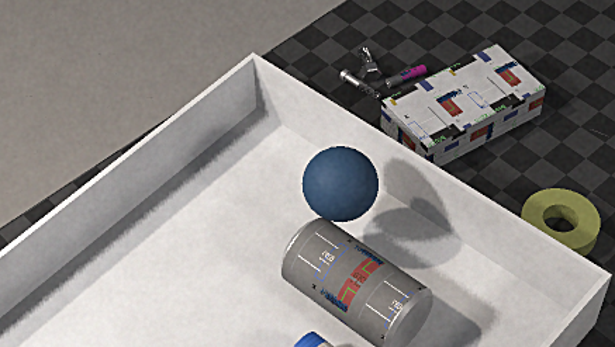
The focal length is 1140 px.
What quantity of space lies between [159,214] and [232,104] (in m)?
0.14

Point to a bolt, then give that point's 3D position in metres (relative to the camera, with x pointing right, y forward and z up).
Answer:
(369,66), at (0.064, 1.177, 0.111)

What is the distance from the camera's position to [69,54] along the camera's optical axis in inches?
90.26

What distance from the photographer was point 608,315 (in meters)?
1.01

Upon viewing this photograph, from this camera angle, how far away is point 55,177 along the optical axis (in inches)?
82.06

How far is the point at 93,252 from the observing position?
1050 mm

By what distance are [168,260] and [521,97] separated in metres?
0.38

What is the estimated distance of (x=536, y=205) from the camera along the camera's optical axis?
105.9cm

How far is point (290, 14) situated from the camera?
2.36m

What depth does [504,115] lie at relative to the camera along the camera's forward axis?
111.8cm

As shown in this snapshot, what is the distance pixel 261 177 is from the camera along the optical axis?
1105mm

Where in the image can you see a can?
(356, 285)

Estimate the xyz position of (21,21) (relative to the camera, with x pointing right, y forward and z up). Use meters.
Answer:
(-0.602, 2.357, 0.321)

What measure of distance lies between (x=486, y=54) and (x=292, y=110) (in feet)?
0.68

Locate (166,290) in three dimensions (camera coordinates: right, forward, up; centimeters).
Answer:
(-12.7, 102.3, -10.6)
